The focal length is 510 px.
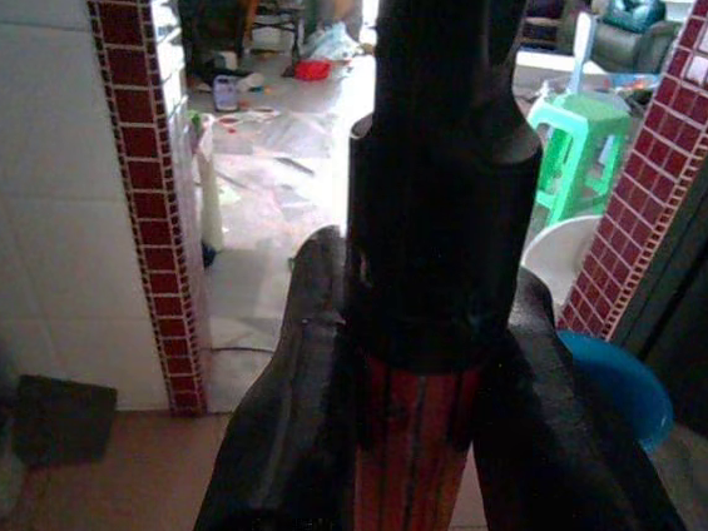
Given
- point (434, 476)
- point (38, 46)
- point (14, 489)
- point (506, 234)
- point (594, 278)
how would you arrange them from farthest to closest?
point (594, 278)
point (14, 489)
point (38, 46)
point (434, 476)
point (506, 234)

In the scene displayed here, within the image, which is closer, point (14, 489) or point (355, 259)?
point (355, 259)

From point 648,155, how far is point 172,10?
897mm

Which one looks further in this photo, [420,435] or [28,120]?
[28,120]

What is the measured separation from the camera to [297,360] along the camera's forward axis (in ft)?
0.227

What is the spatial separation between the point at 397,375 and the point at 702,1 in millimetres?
1117

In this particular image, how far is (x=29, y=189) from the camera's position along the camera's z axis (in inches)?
31.09

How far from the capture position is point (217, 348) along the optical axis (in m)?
1.247

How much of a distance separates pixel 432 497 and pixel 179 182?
2.691 ft

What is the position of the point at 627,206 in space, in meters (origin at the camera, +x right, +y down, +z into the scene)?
(0.576, -0.126, 1.057)

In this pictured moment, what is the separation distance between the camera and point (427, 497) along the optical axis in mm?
89

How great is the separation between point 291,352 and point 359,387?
0.013 meters

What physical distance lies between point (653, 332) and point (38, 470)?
1283 mm

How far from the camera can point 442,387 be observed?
0.239ft

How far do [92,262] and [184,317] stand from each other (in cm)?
17.6

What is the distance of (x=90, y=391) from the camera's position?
1.037 meters

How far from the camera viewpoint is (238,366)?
3.965ft

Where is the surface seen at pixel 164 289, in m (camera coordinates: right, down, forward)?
(-0.327, 0.042, 0.903)

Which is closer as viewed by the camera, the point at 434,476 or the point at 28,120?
the point at 434,476

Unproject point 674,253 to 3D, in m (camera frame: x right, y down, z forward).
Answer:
(0.645, -0.024, 1.001)

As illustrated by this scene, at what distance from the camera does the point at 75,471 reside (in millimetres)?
963

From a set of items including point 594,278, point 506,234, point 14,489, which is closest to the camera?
point 506,234

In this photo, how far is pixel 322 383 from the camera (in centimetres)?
6.6
